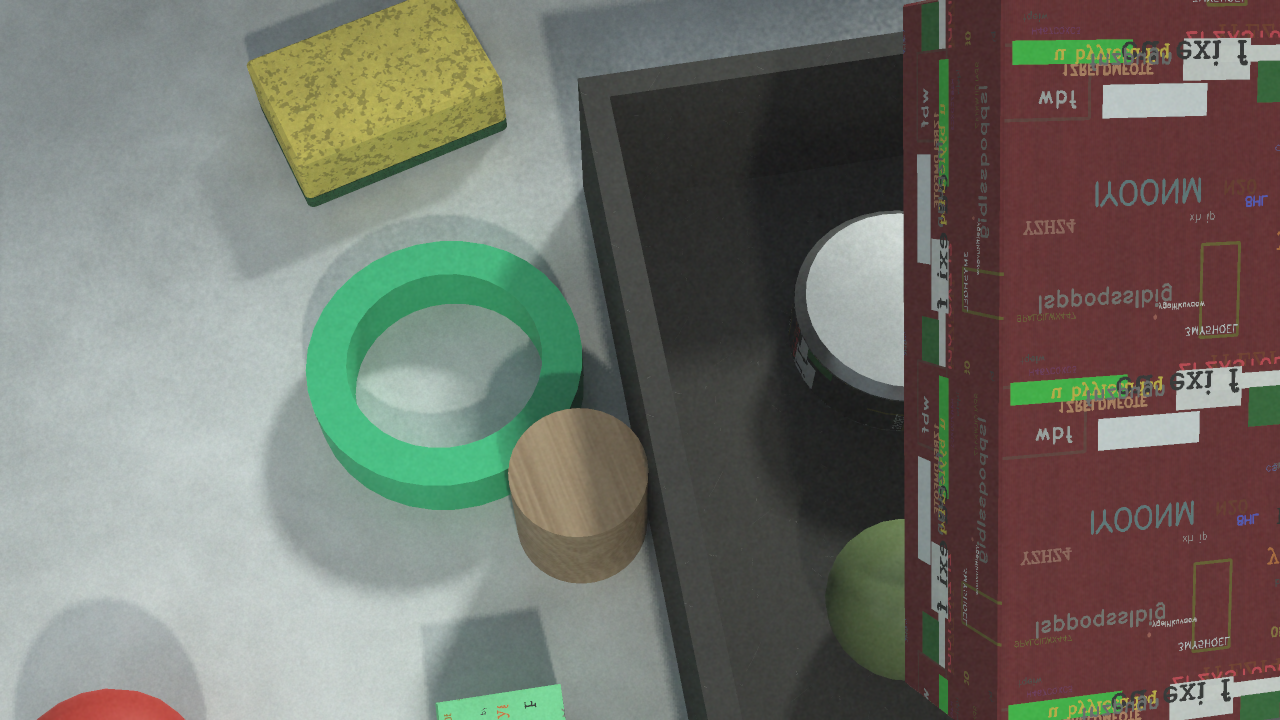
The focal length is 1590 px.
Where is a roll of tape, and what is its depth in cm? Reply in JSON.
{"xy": [407, 294], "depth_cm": 64.1}
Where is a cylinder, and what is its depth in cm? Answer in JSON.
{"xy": [580, 494], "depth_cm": 56.5}
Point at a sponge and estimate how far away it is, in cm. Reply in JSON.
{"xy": [378, 96], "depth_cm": 66.3}
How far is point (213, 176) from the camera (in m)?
0.685
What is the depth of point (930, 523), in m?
0.454
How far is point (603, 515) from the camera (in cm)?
56.1
